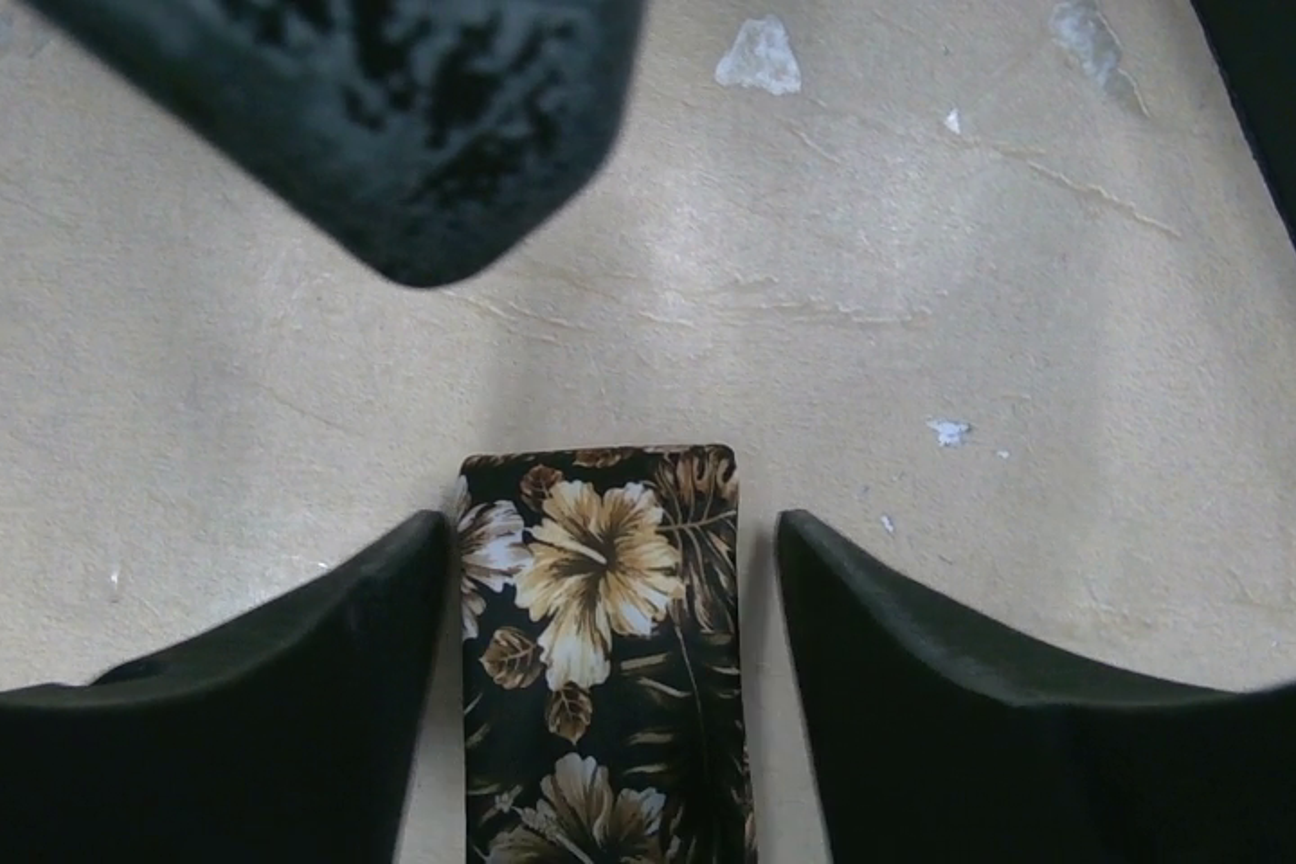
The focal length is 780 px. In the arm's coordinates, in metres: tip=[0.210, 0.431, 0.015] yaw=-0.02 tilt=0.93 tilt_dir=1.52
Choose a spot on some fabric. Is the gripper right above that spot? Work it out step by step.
Fabric: at (596, 530)
Spot straight below the gripper: (611, 525)
Offset right in the picture ≈ -0.004 m
Offset up in the picture ≈ 0.001 m
Picture right, in the arm's axes = (cos(yaw), sin(yaw)) = (cos(-0.02), sin(-0.02)) = (1.000, -0.020)
Picture up, in the arm's axes = (-sin(yaw), cos(yaw)) = (0.020, 1.000)
Move = offset right × picture right + offset up × picture up = -0.004 × (1.000, -0.020) + 0.001 × (0.020, 1.000) = (-0.004, 0.001) m
Goal = tip + move = (0.210, 0.431) + (-0.004, 0.001) = (0.206, 0.432) m
Length of the move = √((-0.004)² + 0.001²) = 0.004 m
Lined up (within 0.02 m)? 0.004 < 0.02, so yes
